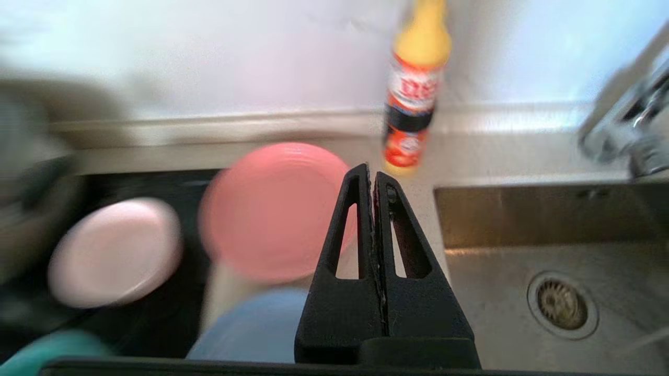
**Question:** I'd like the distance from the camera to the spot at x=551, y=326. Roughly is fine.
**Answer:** Around 0.56 meters.

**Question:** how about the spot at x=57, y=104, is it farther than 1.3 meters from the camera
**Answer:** No.

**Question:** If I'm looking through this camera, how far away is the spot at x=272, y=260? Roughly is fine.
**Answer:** Around 0.44 meters.

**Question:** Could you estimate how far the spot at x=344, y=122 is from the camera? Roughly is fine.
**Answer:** Around 0.57 meters.

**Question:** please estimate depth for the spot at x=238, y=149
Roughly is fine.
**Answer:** Around 0.59 meters.

